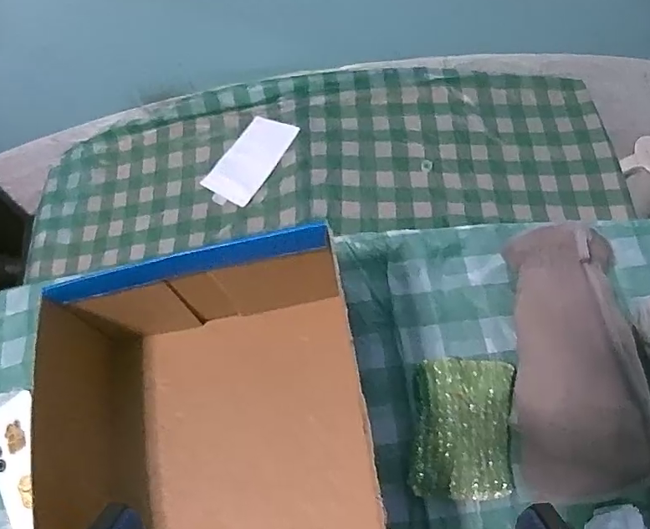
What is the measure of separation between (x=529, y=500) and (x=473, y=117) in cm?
78.4

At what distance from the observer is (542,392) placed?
0.330 meters

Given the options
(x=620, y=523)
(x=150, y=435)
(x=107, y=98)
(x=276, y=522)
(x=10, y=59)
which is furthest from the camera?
(x=107, y=98)

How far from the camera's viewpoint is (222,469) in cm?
37.7

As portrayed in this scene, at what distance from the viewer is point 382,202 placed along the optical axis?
88.3 centimetres

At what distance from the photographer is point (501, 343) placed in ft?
1.303

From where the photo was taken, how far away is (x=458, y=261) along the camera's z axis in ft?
1.433

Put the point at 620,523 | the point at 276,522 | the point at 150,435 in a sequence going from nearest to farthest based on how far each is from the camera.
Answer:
the point at 620,523 < the point at 276,522 < the point at 150,435

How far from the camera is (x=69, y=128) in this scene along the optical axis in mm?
1055

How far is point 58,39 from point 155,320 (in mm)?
745

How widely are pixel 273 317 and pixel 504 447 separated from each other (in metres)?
0.216

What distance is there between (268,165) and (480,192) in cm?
39.0

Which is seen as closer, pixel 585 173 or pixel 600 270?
pixel 600 270

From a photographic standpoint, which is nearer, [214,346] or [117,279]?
[117,279]

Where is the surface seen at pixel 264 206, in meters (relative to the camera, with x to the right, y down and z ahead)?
(-0.108, -0.106, 0.921)

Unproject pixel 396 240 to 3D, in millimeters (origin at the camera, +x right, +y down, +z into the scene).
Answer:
(63, -22, 454)

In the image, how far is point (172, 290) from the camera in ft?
1.254

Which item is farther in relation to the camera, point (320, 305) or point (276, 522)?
point (320, 305)

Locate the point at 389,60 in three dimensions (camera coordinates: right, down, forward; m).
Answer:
(0.127, -0.417, 0.980)

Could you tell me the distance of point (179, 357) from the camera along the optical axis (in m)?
0.429

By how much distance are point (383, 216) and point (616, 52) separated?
64.4cm

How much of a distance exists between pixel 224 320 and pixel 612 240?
36.3 cm

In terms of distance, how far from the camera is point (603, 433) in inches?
11.80
